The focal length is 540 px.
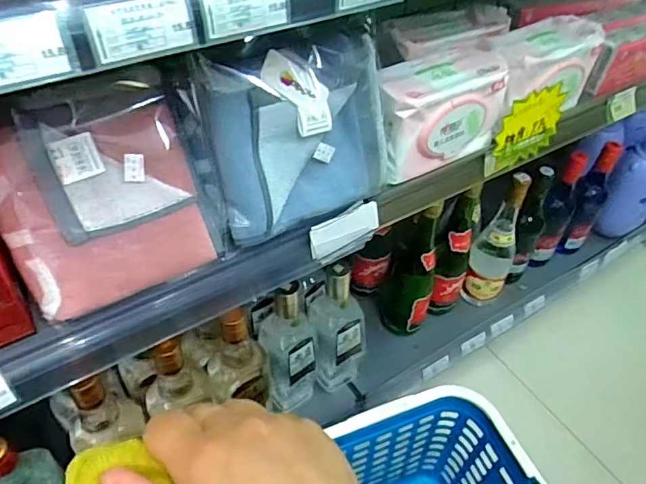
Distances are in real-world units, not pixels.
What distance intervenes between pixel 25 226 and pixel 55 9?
20.4 cm

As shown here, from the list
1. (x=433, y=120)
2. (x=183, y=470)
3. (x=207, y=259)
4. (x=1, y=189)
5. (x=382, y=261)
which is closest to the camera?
(x=183, y=470)

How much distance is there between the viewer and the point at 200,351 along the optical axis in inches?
27.12

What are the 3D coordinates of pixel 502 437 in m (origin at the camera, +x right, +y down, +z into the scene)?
(0.237, 0.257, 0.706)

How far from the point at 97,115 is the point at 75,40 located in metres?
0.15

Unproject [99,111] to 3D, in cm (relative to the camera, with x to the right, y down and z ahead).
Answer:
(-18.6, -10.9, 44.6)

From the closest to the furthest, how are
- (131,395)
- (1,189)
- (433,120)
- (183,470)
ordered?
1. (183,470)
2. (1,189)
3. (433,120)
4. (131,395)

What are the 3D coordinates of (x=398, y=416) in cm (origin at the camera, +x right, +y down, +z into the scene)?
(10.4, 24.3, 74.4)

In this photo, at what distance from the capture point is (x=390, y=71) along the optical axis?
606mm

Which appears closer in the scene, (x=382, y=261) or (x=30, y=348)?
(x=30, y=348)

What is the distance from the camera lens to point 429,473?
2.873ft

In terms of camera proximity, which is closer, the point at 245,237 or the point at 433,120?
the point at 245,237

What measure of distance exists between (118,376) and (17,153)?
1.204 feet

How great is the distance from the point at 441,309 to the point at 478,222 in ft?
0.57

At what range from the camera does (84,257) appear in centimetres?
45.2

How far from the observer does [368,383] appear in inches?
38.96

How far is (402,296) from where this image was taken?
92.3cm

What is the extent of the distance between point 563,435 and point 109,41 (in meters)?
1.02

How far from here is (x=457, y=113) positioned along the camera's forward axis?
0.60 metres

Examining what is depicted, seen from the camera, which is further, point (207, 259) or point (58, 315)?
point (207, 259)

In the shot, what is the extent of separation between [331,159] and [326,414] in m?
0.46

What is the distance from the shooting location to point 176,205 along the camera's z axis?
0.48 metres

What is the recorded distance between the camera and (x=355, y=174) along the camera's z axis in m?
0.56
